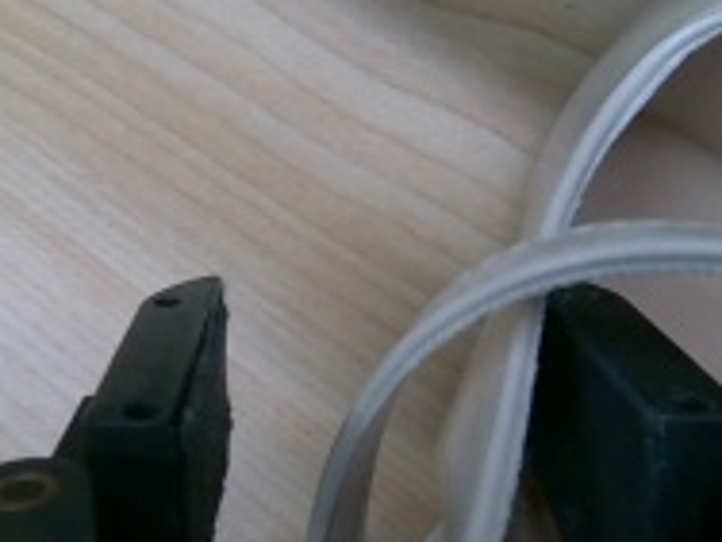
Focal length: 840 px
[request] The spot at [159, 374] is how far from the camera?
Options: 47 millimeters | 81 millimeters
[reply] 81 millimeters
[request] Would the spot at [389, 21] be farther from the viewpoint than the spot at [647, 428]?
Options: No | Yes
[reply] Yes
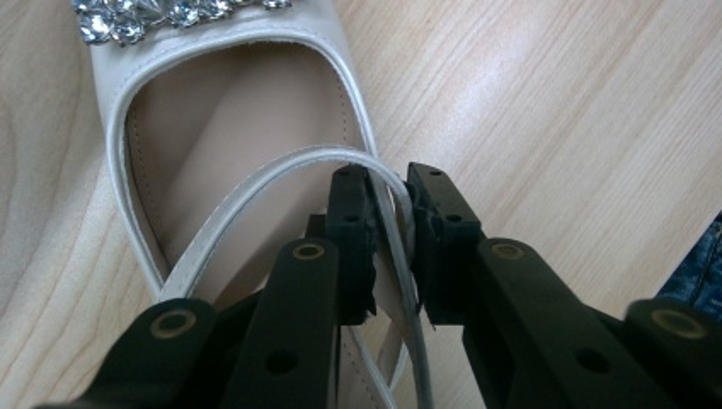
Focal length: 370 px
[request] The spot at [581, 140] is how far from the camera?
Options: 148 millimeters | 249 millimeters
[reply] 148 millimeters
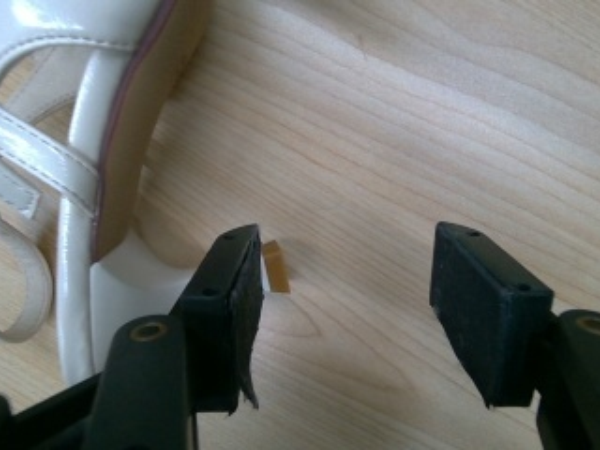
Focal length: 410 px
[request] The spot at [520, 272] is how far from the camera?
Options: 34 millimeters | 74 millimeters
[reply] 74 millimeters
